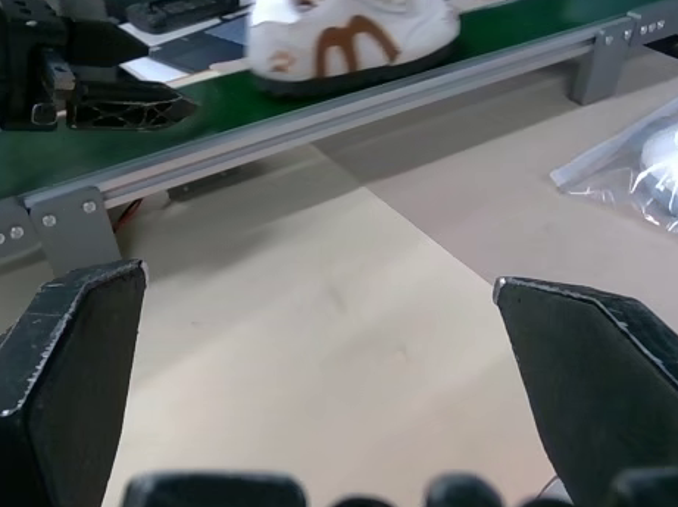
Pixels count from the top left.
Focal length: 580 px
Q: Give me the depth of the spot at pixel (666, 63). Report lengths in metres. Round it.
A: 0.58 m
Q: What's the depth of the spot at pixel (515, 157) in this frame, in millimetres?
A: 448 mm
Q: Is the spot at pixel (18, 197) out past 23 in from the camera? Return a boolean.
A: false
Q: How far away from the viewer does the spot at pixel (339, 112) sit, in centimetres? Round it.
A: 38 cm
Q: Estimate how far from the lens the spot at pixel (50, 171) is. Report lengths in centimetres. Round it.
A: 31 cm
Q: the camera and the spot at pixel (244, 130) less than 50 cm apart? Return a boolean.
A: true
